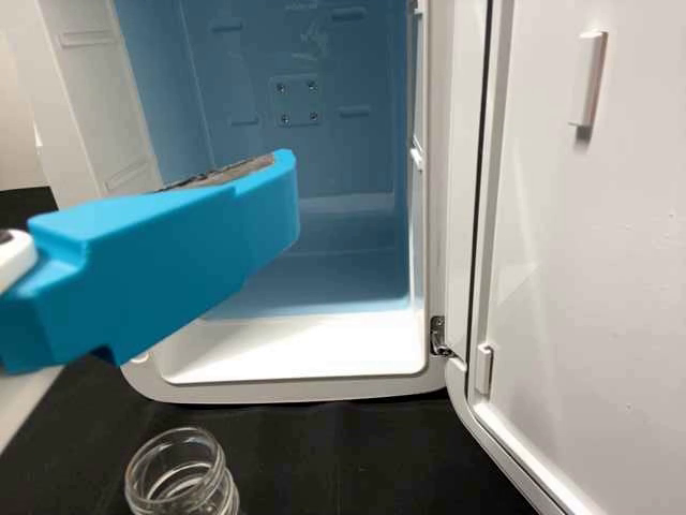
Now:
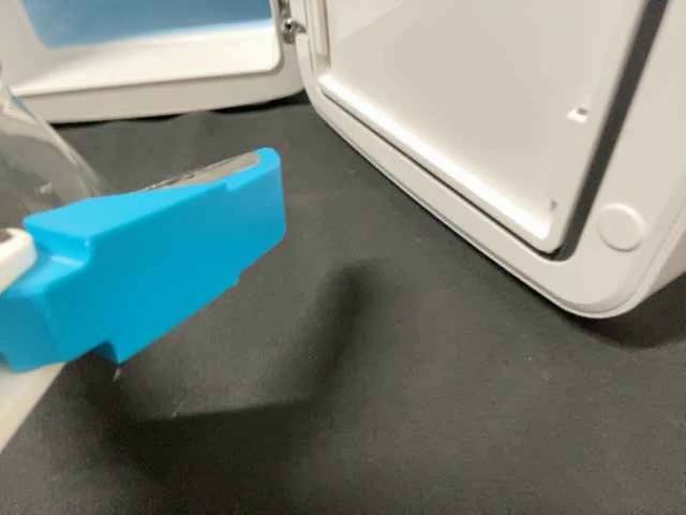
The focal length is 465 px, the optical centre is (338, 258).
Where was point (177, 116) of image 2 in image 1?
[319, 404]
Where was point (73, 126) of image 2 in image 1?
[220, 408]
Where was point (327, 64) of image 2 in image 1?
[486, 399]
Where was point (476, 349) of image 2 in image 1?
out of view
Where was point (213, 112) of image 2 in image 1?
[354, 403]
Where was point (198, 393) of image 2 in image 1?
out of view
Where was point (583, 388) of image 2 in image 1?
out of view
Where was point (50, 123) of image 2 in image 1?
[199, 403]
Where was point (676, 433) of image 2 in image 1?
out of view
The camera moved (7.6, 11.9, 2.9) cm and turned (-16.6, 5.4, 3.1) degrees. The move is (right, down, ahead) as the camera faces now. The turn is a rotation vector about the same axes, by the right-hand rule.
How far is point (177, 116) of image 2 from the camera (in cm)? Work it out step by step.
In image 1: (319, 404)
Lens distortion: small
Corrected for the turn = (319, 404) rotated by (16.6, -5.4, -3.1) degrees = (281, 267)
Parallax in y = 267 − 116 = 151 px
Pixels from centre = 267 − 258 = 9 px
Depth = (focal length × move down − pixels from centre × move ahead) / parallax = (465 × 11.9 − 9 × 2.9) / 151 = (5533.5 − 26.1) / 151 = 5507.4 / 151 = 36.5 cm
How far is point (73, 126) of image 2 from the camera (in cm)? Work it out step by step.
In image 1: (220, 408)
Lens distortion: small
Corrected for the turn = (220, 408) rotated by (16.6, -5.4, -3.1) degrees = (184, 278)
Parallax in y = 278 − 126 = 152 px
Pixels from centre = 278 − 258 = 20 px
Depth = (focal length × move down − pixels from centre × move ahead) / parallax = (465 × 11.9 − 20 × 2.9) / 152 = (5533.5 − 58) / 152 = 5475.5 / 152 = 36.0 cm
